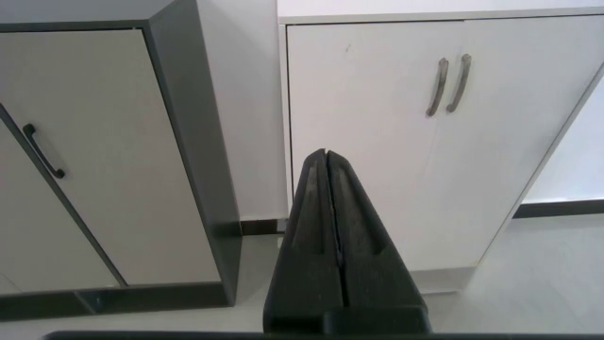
Is the separation between the spot at (x=264, y=116) and the camera under 2000mm? -> Yes
Would you say the spot at (x=597, y=198) sits under 460mm away from the camera? -> No
Depth comparison between the spot at (x=494, y=13) and the spot at (x=450, y=243): which is farther? -> spot at (x=450, y=243)
In this picture, how far from the camera is the spot at (x=189, y=190) (mm)? Roughly is fine. Digits only. -> 577
Find the real distance, not the image one, between the spot at (x=189, y=190) and the spot at (x=450, y=243). (in mm) Roughly is fine. Digits only. -> 607
